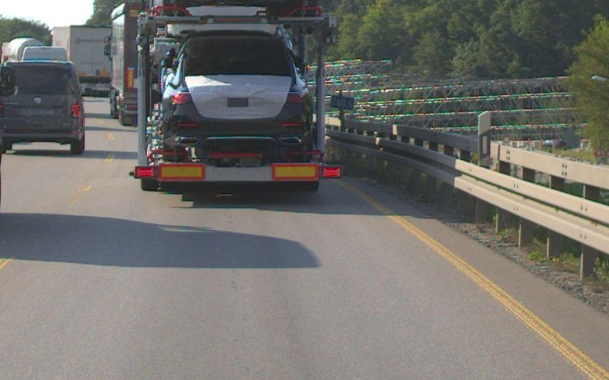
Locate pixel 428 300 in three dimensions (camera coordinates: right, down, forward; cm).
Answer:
(84, 75, 1681)

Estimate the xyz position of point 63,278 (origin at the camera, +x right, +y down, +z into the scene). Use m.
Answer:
(-1.80, 0.66, 18.38)

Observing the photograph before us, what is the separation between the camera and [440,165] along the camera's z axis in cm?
3146

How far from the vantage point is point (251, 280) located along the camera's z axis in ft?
60.3

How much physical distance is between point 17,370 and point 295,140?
16875mm

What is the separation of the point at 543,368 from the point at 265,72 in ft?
55.4

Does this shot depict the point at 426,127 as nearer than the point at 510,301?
No

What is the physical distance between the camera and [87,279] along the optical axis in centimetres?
1832

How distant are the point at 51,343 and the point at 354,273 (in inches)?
219

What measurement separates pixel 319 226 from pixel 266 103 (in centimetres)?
419

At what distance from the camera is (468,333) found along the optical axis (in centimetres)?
1463

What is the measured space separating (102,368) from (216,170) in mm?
16743

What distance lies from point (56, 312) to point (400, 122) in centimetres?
2538

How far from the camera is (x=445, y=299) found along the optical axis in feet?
55.4

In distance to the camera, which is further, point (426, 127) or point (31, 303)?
point (426, 127)

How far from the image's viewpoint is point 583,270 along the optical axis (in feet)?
65.4

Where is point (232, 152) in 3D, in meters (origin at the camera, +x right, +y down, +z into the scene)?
(-0.90, -0.46, 30.66)

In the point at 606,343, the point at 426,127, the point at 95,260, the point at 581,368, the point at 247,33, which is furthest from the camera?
the point at 426,127

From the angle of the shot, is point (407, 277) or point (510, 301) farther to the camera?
point (407, 277)

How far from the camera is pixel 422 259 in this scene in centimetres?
2076

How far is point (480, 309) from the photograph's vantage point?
639 inches

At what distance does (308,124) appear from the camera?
29.3 m

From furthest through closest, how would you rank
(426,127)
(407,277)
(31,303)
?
(426,127)
(407,277)
(31,303)
